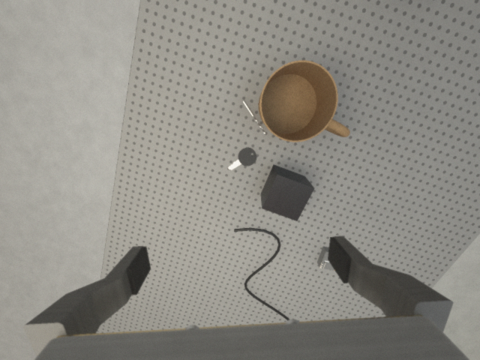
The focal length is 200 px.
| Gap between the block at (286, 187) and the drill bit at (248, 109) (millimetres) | 46 |
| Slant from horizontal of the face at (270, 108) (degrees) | 0 |
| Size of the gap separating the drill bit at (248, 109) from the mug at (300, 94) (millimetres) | 4 |
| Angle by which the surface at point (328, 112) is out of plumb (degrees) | 0 |
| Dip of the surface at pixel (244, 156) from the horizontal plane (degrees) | 0 |
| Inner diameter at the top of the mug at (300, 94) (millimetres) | 75 |
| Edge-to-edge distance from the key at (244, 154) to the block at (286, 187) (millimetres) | 27 |
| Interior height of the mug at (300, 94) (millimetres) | 68 |
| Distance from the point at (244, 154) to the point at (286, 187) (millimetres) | 81 |
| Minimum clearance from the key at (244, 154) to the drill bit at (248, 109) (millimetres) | 26 |
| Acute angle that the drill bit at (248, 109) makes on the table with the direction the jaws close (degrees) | 57 |
